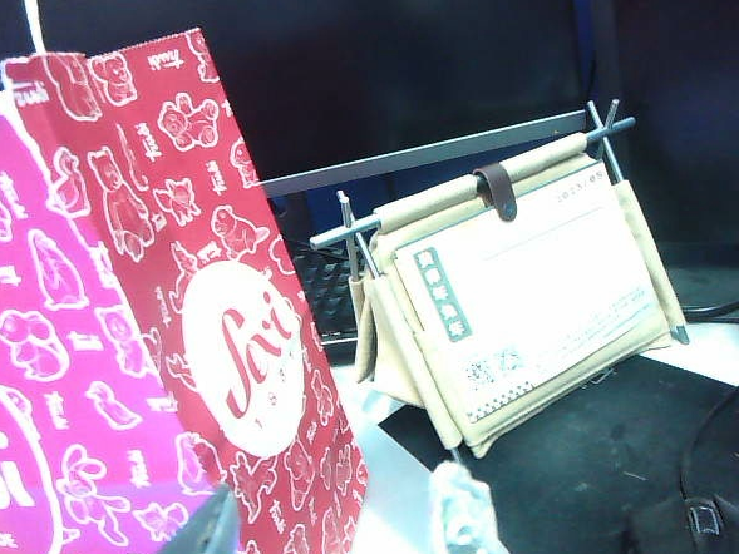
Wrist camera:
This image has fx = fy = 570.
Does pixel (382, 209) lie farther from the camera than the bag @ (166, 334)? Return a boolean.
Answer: True
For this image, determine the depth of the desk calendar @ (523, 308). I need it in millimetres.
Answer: About 352 millimetres
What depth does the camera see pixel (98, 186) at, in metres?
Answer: About 0.17 metres
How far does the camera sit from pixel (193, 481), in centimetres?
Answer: About 19 centimetres
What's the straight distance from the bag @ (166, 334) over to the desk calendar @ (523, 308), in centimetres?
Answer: About 23 centimetres
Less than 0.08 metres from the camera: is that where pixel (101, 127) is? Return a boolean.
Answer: False
